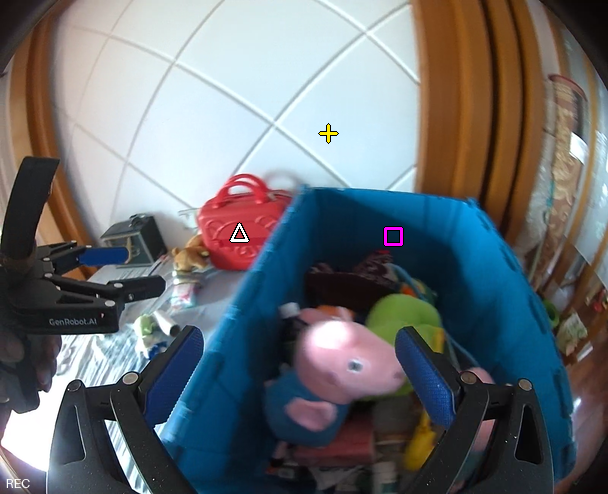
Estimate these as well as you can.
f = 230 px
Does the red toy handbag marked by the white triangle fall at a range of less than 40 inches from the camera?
yes
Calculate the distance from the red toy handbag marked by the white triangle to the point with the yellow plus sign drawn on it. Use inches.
approx. 12.2 inches
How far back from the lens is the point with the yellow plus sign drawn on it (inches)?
approx. 18.7 inches
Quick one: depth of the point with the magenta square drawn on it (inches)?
approx. 16.9 inches
